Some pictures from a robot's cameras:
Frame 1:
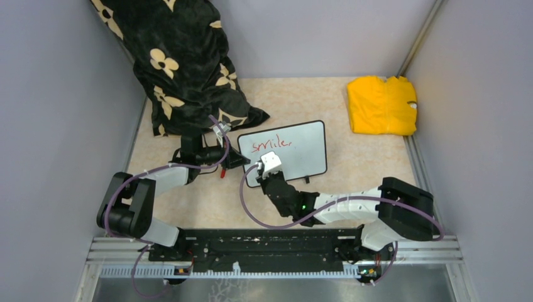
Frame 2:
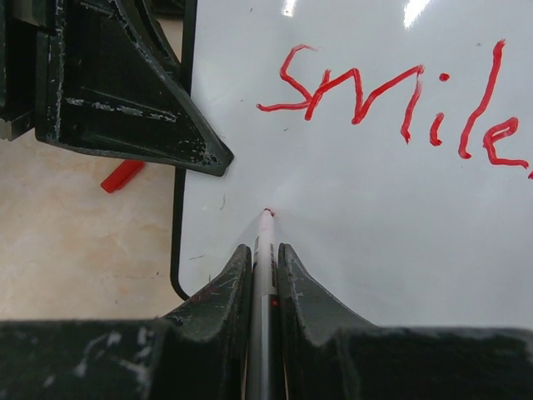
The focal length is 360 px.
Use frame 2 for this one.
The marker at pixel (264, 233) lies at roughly 7 inches from the camera.
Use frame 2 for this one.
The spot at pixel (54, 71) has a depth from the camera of 6 inches.
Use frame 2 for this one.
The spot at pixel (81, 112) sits 7 inches from the camera.
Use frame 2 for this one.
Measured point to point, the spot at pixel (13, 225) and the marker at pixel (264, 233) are 9 inches apart.
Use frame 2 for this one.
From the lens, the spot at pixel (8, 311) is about 10 inches away.
